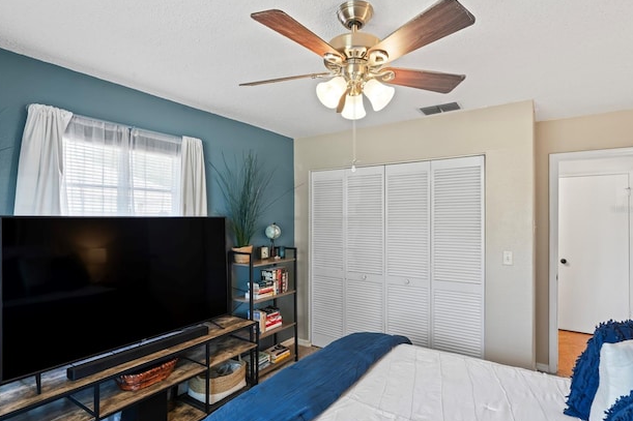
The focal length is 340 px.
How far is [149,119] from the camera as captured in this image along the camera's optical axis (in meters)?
2.61

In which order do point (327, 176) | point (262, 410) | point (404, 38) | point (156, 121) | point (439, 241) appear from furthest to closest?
point (327, 176)
point (439, 241)
point (156, 121)
point (262, 410)
point (404, 38)

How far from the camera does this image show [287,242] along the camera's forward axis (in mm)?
3972

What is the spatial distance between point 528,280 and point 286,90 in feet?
8.01

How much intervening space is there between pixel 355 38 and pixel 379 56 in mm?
121

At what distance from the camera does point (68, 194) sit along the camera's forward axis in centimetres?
213

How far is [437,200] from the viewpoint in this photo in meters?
3.20

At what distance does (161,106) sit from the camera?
2687 mm

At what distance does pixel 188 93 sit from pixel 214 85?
0.30m

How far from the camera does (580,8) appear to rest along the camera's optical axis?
152cm

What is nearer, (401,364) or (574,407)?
(574,407)

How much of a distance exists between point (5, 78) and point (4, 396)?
167 centimetres

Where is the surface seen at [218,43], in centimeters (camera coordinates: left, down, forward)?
(53, -90, 185)

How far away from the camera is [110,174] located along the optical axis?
2336mm

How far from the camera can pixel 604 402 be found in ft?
4.26

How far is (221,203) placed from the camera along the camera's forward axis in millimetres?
3160

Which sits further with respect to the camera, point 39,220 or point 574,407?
point 39,220

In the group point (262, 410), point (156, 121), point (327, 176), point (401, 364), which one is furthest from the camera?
point (327, 176)

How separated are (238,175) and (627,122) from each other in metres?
3.47

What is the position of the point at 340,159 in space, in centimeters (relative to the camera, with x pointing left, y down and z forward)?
(-26, -56, 380)

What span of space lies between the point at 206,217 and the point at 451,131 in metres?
2.28

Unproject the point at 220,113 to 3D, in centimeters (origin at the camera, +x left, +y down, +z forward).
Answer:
(88, -88, 312)

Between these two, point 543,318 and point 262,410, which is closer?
point 262,410
